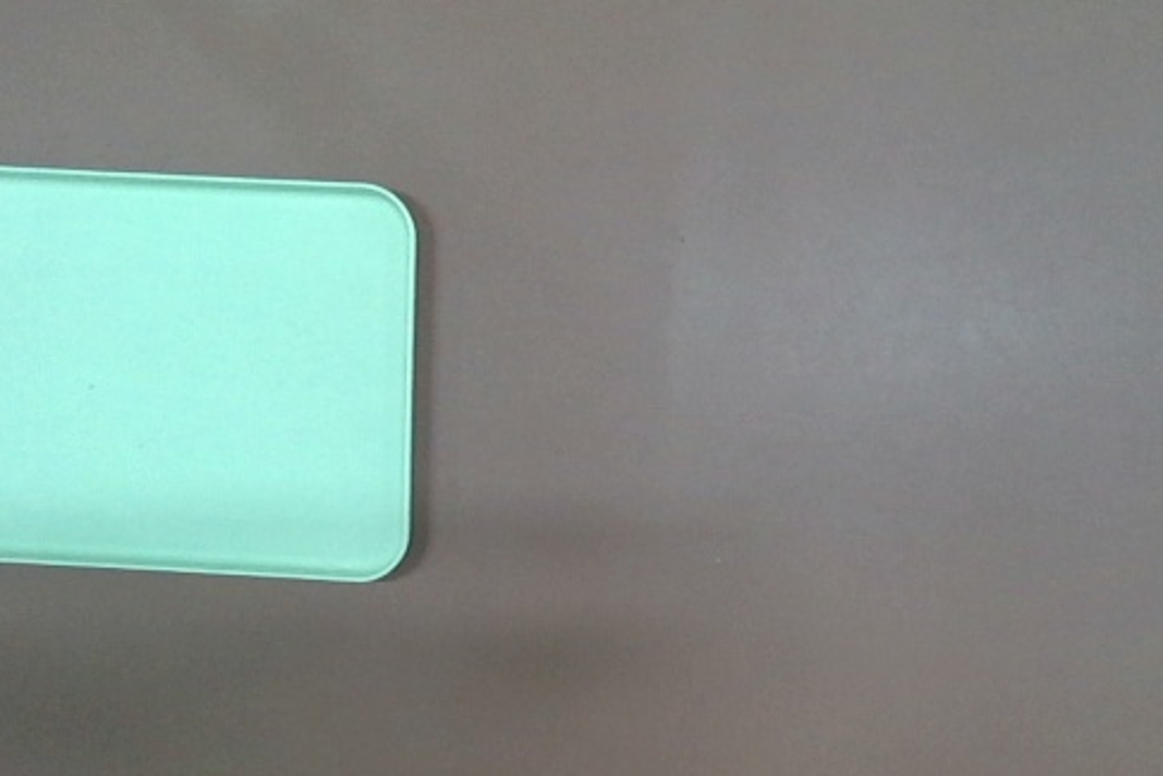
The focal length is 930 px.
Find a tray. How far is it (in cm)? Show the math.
Location: (173, 355)
Opposite edges: (163, 569), (181, 179)
Apparent size = sqrt((181 - 163)^2 + (569 - 179)^2) = 390 px
True size ≈ 26.7 cm
Distance from the camera = focal length * true size / apparent size = 930 * 26.7 / 390 = 63.7 cm
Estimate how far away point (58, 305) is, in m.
0.625
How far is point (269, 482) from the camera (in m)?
0.636
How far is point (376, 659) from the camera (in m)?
0.651
